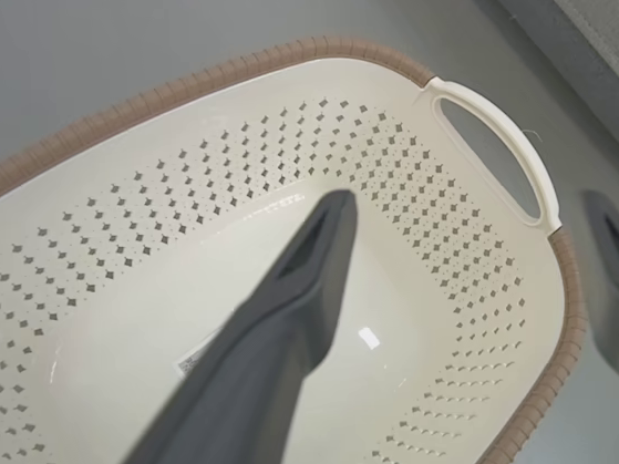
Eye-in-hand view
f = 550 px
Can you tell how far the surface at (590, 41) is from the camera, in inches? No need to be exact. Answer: I'd say 13 inches.
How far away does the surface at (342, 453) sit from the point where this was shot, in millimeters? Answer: 309 millimeters from the camera.
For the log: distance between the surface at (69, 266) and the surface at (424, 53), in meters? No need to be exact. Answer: Somewhere around 0.29 meters.
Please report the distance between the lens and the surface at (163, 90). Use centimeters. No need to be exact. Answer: 24 centimeters.
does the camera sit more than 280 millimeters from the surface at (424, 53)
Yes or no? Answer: yes
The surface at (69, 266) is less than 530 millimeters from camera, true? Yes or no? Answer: yes
